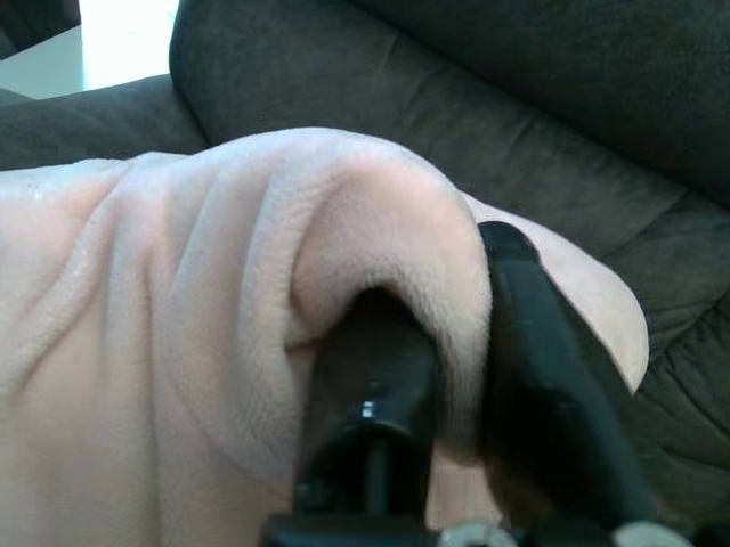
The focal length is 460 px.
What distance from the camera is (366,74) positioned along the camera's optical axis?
465 millimetres

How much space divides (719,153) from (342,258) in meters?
0.46

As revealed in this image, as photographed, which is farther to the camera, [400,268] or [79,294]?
[79,294]

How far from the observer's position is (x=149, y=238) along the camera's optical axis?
0.09m

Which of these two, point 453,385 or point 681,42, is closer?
point 453,385

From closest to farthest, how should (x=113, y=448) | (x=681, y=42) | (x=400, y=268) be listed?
(x=400, y=268) < (x=113, y=448) < (x=681, y=42)

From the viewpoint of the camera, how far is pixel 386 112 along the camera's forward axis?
1.530 ft

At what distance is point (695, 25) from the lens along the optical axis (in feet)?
1.14

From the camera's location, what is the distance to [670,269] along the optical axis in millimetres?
445

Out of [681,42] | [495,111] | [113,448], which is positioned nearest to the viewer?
[113,448]

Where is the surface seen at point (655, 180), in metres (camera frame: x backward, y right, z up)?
(-0.430, 0.273, 0.080)

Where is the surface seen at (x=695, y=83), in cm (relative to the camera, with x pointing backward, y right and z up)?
(-36.3, 26.2, 14.4)

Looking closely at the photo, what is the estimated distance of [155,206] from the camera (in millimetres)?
93

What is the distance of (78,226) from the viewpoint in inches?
4.03

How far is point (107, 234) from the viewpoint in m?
0.10

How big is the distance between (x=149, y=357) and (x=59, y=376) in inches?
0.80

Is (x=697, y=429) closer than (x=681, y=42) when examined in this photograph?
No

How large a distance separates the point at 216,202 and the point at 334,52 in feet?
1.45

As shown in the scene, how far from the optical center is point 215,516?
0.08 m

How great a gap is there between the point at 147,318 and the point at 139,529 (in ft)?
0.12

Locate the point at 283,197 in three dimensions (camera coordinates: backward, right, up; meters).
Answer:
(-0.065, -0.011, 0.010)

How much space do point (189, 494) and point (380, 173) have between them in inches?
2.43
